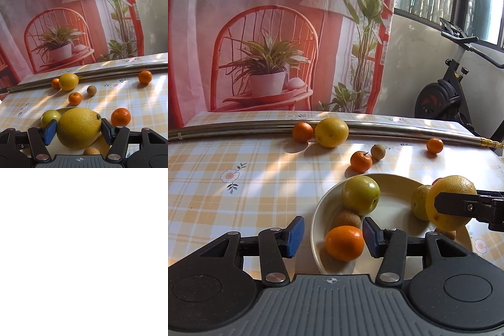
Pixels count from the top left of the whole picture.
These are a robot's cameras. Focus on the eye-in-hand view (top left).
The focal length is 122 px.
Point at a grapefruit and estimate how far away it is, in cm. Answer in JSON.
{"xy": [78, 128], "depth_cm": 11.8}
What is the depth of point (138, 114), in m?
0.23
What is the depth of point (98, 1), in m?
0.63
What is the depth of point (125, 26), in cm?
77.1
